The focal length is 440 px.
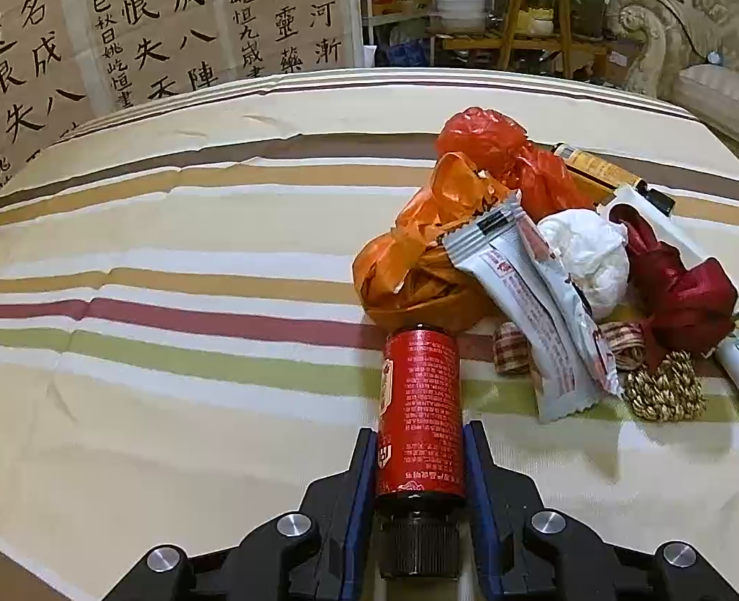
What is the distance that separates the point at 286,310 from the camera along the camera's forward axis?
0.569 ft

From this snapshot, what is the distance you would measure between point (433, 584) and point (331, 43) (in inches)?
44.40

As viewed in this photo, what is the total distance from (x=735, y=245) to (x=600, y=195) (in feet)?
0.29

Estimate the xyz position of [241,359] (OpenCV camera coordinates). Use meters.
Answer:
(-0.048, 0.021, 0.158)

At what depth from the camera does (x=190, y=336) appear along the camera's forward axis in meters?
0.17

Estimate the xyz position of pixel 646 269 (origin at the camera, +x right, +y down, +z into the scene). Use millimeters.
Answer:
(99, -13, 134)

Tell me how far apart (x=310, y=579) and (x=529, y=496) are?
0.05 meters

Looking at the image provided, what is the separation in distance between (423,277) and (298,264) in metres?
0.07

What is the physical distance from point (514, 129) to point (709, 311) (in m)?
0.12

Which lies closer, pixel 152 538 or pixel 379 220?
pixel 152 538

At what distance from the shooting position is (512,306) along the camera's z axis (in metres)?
0.12

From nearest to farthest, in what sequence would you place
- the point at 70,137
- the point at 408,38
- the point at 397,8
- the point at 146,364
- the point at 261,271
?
the point at 146,364 → the point at 261,271 → the point at 70,137 → the point at 397,8 → the point at 408,38

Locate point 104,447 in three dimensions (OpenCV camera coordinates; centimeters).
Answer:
(-10.2, 5.2, 13.6)

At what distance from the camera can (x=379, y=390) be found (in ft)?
0.47

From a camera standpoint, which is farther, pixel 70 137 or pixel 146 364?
pixel 70 137

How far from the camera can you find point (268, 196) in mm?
238

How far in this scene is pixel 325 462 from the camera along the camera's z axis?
12.6 centimetres

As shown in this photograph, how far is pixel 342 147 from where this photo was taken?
0.890 feet

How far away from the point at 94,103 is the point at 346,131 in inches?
29.44

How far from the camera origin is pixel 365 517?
0.09 metres

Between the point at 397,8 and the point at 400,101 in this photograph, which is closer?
the point at 400,101

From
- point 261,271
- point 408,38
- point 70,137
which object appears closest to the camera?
point 261,271

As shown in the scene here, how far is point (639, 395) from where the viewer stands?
12.2 cm
